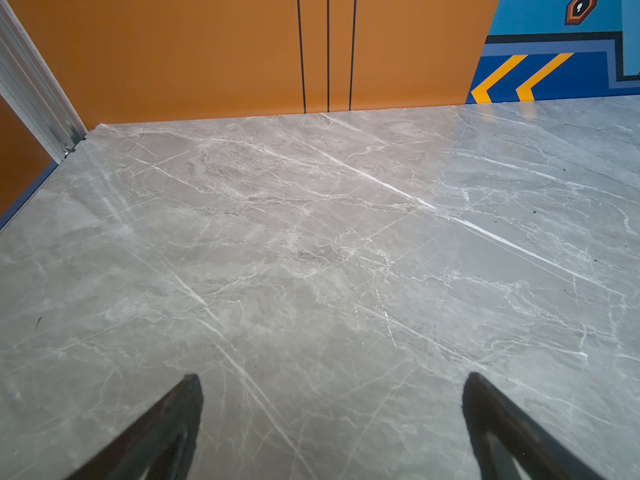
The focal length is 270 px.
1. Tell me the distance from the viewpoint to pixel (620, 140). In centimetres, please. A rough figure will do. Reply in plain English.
From the viewpoint of this photo, pixel (620, 140) is 33 cm away.
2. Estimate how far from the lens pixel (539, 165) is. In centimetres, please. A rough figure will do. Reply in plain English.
Along the camera's viewing axis, pixel (539, 165) is 30 cm out.
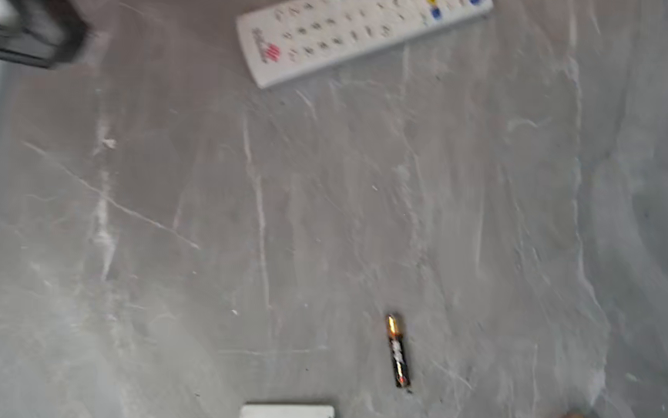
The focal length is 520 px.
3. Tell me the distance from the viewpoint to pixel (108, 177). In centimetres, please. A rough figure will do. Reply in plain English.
From the viewpoint of this photo, pixel (108, 177) is 35 cm away.
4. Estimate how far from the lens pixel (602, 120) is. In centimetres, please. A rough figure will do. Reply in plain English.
Along the camera's viewing axis, pixel (602, 120) is 38 cm out.
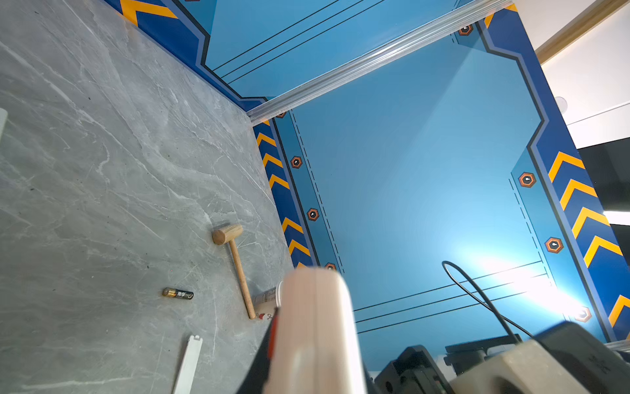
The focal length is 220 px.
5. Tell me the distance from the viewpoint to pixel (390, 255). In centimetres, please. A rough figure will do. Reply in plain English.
From the viewpoint of this photo, pixel (390, 255) is 77 cm away.
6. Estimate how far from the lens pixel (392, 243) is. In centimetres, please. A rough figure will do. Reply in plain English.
Along the camera's viewing axis, pixel (392, 243) is 77 cm out.
